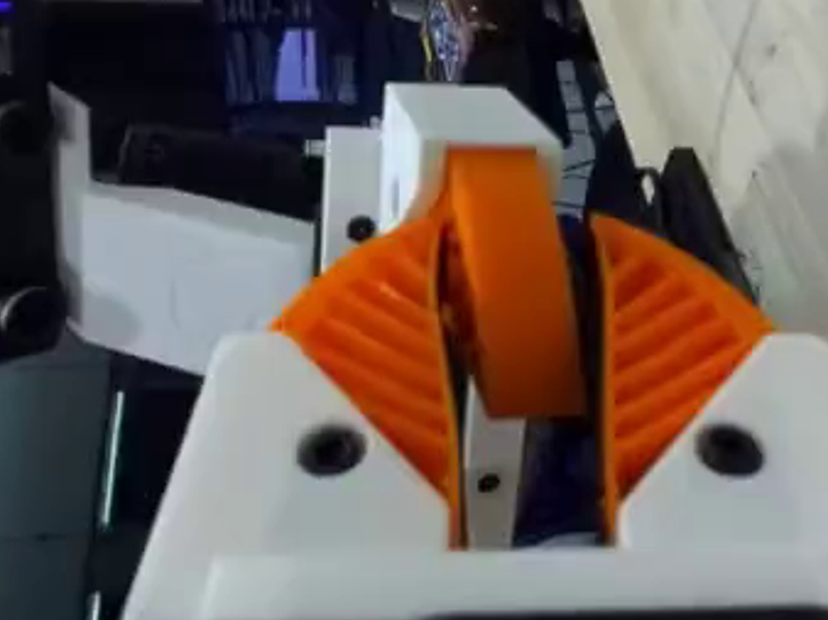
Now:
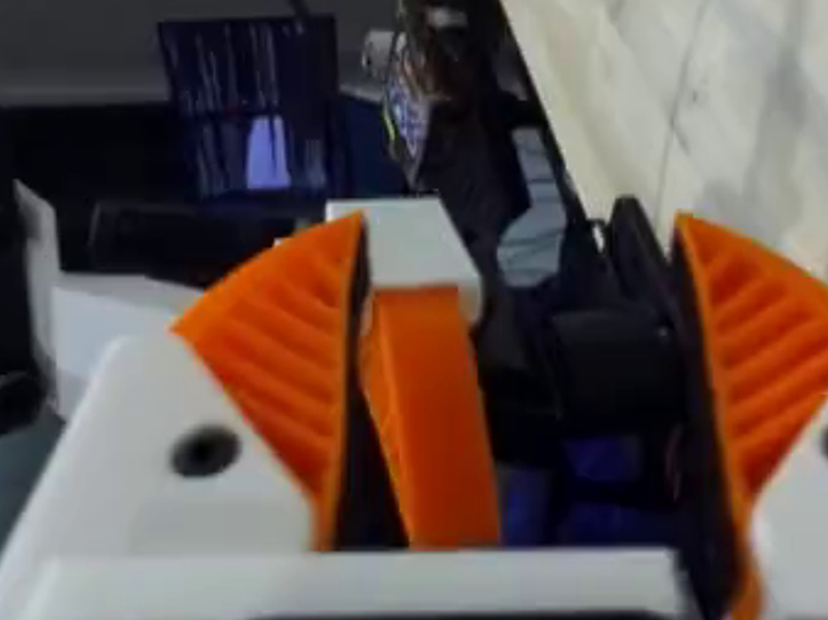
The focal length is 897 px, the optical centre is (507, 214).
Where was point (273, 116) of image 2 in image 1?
[305, 29]
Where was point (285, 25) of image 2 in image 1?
out of view
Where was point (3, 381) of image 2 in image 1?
[23, 293]
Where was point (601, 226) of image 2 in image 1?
[652, 176]
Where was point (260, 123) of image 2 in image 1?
[292, 35]
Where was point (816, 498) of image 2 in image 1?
on the gripper
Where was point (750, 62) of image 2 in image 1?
out of view
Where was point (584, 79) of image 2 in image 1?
[643, 18]
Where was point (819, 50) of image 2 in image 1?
out of view
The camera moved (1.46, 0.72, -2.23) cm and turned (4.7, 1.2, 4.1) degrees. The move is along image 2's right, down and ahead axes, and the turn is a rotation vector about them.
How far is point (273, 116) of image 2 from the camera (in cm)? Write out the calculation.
Match in image 1: (305, 29)
Lens distortion: small
Corrected for the turn = (305, 29) rotated by (-4.7, -1.2, -4.1) degrees = (278, 119)
Parallax in x = 278 − 273 = 5 px, too small to triangulate
Depth ≈ 173.2 cm
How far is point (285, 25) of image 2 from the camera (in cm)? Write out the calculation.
Match in image 1: out of view, so can't triangulate
Depth ≈ 159.8 cm
